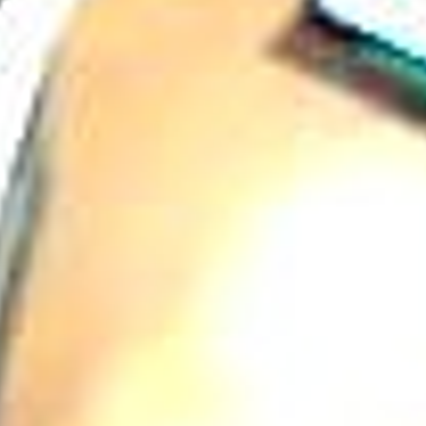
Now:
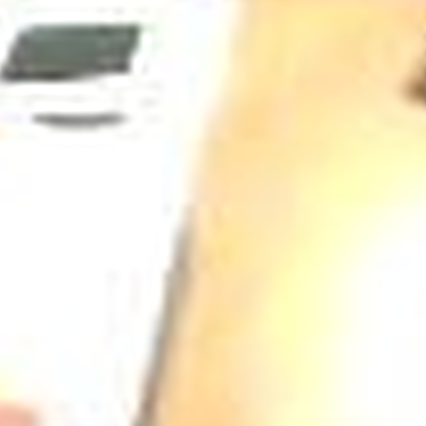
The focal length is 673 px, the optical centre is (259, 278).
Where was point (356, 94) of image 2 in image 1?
[220, 50]
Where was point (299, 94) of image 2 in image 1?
[161, 47]
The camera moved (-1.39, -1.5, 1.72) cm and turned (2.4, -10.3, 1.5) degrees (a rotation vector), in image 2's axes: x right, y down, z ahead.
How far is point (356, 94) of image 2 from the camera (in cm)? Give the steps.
In image 1: (220, 50)
Lens distortion: too large to triangulate
Estimated depth: about 35.6 cm
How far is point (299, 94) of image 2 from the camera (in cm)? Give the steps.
In image 1: (161, 47)
Lens distortion: too large to triangulate
Estimated depth: about 36.2 cm
